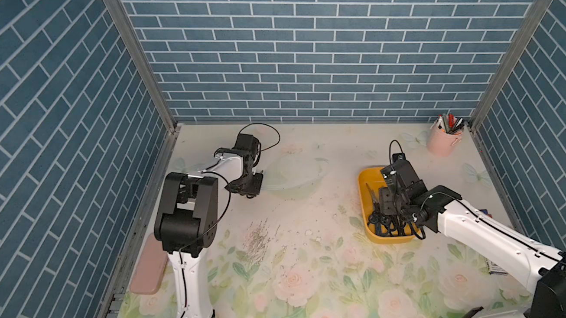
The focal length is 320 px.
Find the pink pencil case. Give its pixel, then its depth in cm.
(143, 280), 86.8 cm
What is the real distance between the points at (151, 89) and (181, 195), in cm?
67.5
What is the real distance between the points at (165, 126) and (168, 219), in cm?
78.5
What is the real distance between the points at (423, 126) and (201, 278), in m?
0.959
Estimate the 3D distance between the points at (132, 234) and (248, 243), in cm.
37.9
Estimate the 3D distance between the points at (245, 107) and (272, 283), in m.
0.651
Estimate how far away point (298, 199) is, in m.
1.018
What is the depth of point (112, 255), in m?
0.905
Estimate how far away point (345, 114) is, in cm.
124.4
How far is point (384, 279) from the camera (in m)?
0.865
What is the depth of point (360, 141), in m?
1.183
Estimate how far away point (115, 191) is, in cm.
91.9
